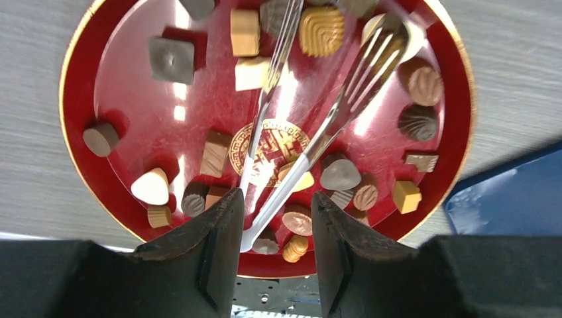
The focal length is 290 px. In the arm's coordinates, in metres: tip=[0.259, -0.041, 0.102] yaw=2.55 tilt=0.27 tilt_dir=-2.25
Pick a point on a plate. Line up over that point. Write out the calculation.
Plate: pixel (162, 114)
Going straight down, the gripper lands at: (275, 118)
Error right in the picture: about -0.086 m
Error up in the picture: about 0.005 m
Picture right, in the arm's axes = (cos(yaw), sin(yaw)) = (cos(2.55), sin(2.55)) = (-0.830, 0.558)
Picture up, in the arm's axes = (-sin(yaw), cos(yaw)) = (-0.558, -0.830)
Move = error right * picture right + error up * picture up = -0.086 * (-0.830, 0.558) + 0.005 * (-0.558, -0.830) = (0.069, -0.052) m
Target = tip + move = (0.259, -0.041) + (0.069, -0.052) = (0.328, -0.093) m
Length of the move = sqrt(0.069^2 + (-0.052)^2) = 0.086 m
Lined up before moving (within 0.02 m)? 0.086 >= 0.02, so no
